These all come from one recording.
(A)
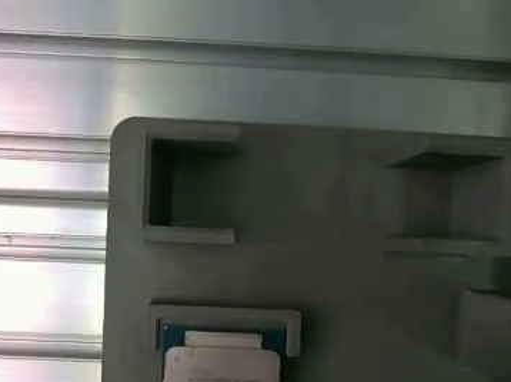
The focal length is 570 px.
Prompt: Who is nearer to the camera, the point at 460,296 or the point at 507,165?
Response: the point at 507,165

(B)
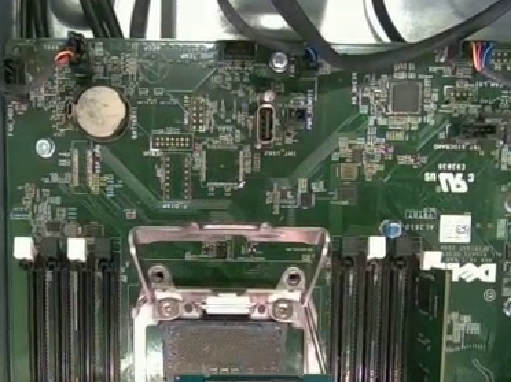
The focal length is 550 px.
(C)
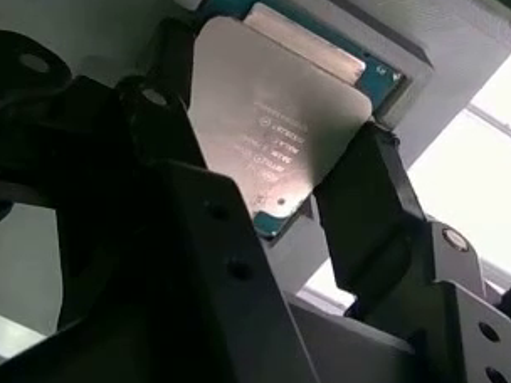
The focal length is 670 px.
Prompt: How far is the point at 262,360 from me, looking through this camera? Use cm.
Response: 6.8 centimeters

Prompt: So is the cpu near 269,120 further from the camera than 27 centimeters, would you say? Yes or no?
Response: no

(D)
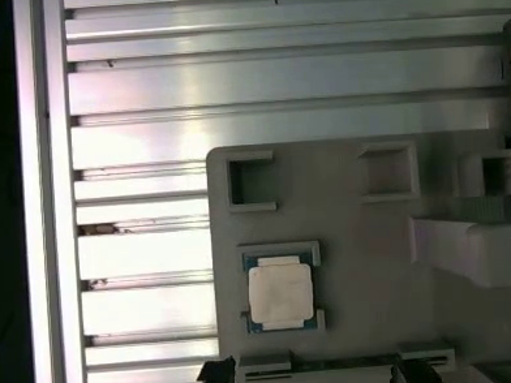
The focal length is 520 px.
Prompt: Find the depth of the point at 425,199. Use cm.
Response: 36.5 centimeters

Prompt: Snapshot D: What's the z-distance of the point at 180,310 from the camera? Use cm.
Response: 37.5 centimeters

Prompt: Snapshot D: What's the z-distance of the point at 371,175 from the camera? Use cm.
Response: 36.6 centimeters

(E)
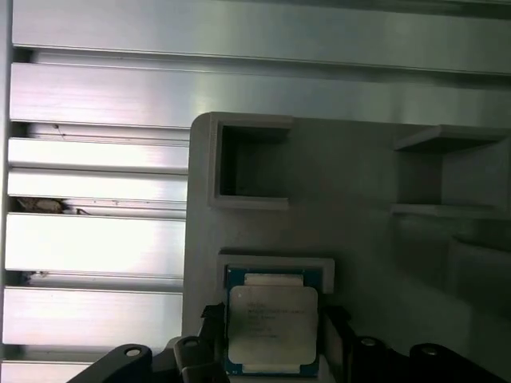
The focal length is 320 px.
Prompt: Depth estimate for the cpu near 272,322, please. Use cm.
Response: 14.5 centimeters

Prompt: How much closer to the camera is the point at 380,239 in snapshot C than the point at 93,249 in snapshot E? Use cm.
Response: 3.7 centimeters

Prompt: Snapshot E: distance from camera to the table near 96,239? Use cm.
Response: 16.9 centimeters

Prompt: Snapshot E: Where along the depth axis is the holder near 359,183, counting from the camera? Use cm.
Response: 16.6 centimeters

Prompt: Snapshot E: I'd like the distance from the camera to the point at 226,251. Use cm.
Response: 16.4 centimeters

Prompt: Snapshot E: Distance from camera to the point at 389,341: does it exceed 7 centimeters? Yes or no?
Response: yes

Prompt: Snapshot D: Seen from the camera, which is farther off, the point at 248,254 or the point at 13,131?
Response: the point at 13,131

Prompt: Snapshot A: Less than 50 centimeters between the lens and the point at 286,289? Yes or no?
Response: yes

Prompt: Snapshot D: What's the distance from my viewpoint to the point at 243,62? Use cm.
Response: 37.7 centimeters

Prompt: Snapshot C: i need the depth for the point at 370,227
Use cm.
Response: 13.6 centimeters

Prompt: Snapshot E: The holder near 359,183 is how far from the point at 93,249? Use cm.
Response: 14.6 centimeters

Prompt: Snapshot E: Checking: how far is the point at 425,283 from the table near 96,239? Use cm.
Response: 17.9 centimeters

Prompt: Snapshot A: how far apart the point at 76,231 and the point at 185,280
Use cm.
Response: 4.8 centimeters

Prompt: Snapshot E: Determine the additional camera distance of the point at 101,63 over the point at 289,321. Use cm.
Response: 2.4 centimeters

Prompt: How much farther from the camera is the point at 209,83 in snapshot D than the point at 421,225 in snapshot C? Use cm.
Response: 25.0 centimeters

